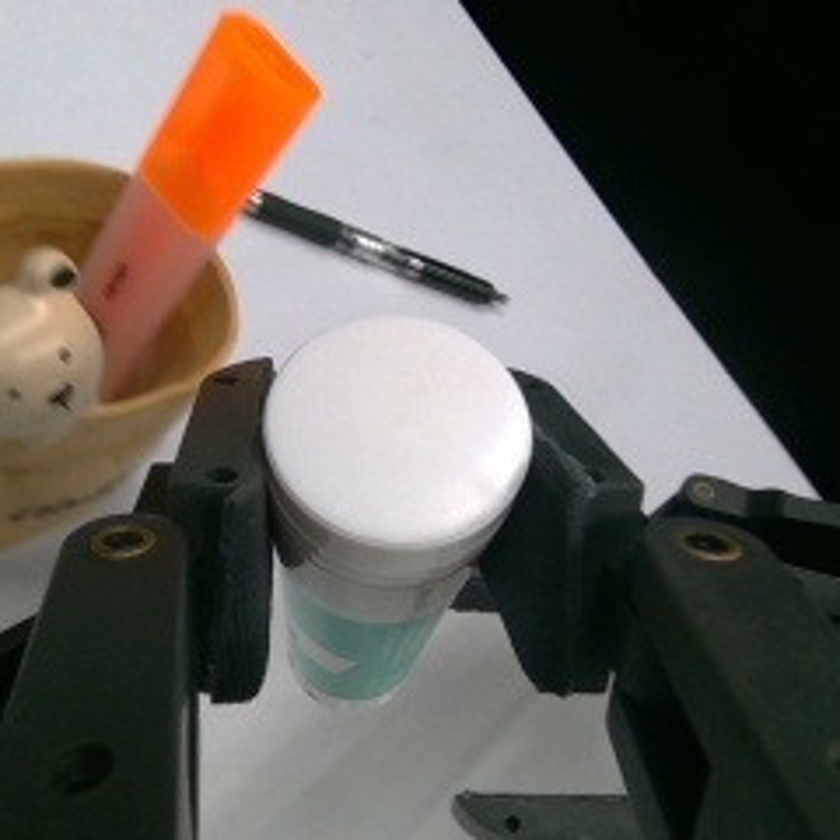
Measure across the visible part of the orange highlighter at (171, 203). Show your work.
Real span ≈ 2.5 cm
Edge pixels: (127, 178), (221, 232)
Span in pixels = sqrt((221 - 127)^2 + (232 - 178)^2) = 108 px
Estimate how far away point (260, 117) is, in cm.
14.9
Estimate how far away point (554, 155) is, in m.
0.478
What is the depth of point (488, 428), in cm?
9.1
